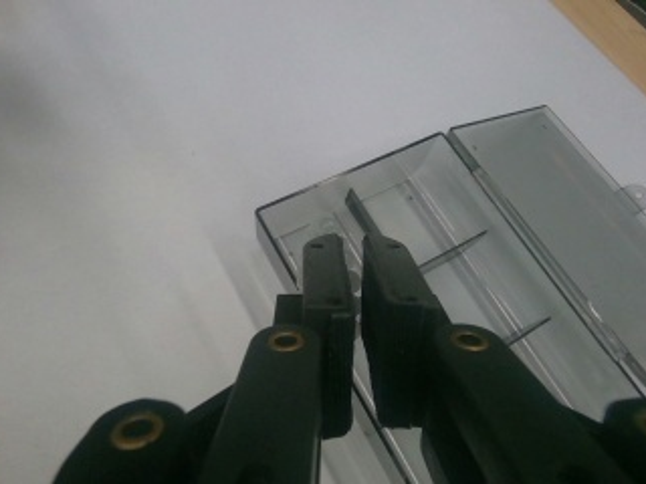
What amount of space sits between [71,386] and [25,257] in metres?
0.08

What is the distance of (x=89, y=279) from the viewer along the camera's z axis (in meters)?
0.24

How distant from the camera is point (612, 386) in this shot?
9.12 inches

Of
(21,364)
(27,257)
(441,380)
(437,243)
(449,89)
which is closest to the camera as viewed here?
(441,380)

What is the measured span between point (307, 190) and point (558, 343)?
16.5 cm

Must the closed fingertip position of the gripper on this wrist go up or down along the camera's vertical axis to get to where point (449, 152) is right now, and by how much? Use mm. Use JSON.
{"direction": "up", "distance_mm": 60}

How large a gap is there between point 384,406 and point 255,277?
0.18m

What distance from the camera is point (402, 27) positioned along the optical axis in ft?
1.18

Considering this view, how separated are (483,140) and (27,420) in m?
0.33

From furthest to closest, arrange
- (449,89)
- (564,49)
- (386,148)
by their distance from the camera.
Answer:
1. (564,49)
2. (449,89)
3. (386,148)

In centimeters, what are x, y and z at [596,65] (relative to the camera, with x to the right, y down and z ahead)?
(22.6, -14.7, 37.1)

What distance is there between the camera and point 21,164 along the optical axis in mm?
259

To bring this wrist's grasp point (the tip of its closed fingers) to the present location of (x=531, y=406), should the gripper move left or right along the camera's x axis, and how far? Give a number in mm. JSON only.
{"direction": "right", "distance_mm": 22}

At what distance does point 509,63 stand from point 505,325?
22.1 centimetres

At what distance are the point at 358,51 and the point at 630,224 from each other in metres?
0.23

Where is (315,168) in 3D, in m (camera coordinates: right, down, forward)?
(-0.005, -0.049, 0.291)

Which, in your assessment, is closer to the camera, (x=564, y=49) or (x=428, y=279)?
(x=428, y=279)

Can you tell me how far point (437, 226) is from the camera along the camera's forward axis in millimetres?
284

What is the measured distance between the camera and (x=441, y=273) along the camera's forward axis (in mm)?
271

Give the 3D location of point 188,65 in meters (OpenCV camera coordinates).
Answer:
(-0.096, -0.127, 0.310)

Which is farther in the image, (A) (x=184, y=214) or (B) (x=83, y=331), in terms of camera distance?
(A) (x=184, y=214)

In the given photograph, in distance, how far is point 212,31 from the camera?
1.070 feet

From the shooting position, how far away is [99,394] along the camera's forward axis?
0.707 ft

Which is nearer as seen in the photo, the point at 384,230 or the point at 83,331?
the point at 83,331

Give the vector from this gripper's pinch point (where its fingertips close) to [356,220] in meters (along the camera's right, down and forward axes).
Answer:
(0.016, -0.020, 0.162)

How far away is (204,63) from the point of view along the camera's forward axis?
313 mm

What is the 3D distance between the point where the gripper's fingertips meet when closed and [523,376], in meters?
0.06
